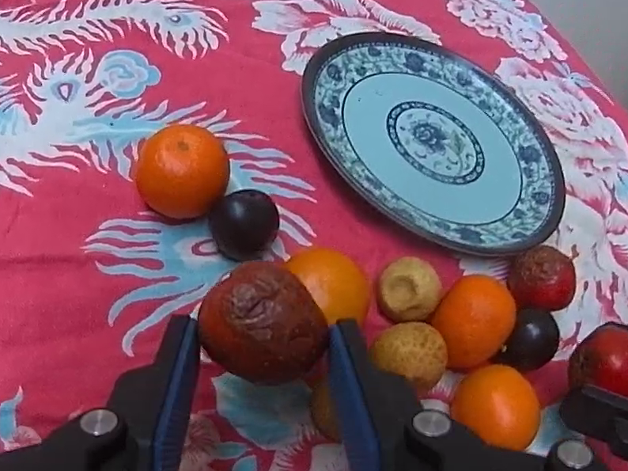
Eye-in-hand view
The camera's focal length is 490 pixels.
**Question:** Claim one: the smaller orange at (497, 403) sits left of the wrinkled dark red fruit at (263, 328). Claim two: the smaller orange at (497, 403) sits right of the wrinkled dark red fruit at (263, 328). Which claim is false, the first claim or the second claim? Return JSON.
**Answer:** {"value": "the first claim"}

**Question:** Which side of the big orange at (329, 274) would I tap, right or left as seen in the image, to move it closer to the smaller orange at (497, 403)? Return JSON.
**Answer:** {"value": "left"}

